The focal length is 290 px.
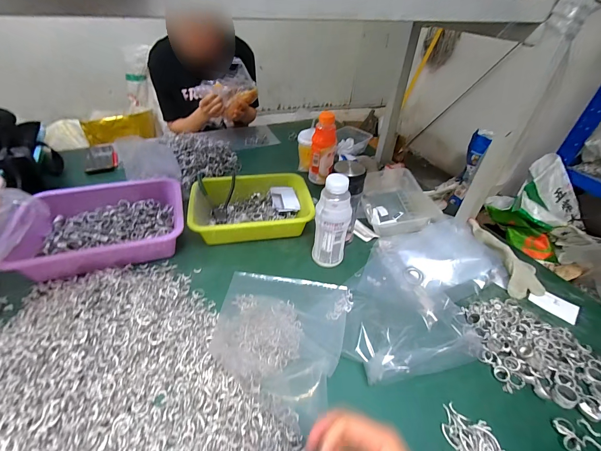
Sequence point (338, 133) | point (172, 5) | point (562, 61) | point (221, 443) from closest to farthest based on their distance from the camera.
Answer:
1. point (221, 443)
2. point (562, 61)
3. point (172, 5)
4. point (338, 133)

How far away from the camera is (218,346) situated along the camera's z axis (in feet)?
1.473

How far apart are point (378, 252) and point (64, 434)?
1.880 ft

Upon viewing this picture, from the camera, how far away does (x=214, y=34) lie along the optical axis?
34.68 inches

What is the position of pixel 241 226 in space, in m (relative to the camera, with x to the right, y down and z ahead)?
(-0.132, 0.002, 0.658)

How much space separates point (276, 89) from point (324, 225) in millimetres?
1714

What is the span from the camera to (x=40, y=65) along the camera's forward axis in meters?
1.444

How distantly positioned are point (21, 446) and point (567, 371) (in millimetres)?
739

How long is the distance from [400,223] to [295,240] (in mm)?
253

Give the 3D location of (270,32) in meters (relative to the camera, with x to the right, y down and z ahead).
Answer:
(-0.177, -1.134, 1.734)

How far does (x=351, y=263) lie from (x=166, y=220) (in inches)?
16.40

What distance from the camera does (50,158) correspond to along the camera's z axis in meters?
0.781

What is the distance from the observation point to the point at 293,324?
49.7 centimetres

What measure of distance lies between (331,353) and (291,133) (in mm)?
828

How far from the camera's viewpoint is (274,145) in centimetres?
102.7

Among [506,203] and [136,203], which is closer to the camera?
[136,203]

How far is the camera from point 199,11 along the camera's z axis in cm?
80.2

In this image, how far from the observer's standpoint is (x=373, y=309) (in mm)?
515

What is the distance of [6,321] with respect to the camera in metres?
0.480

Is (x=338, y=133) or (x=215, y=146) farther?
(x=338, y=133)

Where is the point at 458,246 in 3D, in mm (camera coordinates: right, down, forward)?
(330, 44, 615)

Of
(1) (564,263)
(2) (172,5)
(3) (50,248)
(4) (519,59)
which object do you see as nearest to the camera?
(3) (50,248)

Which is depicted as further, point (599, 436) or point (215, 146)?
point (215, 146)
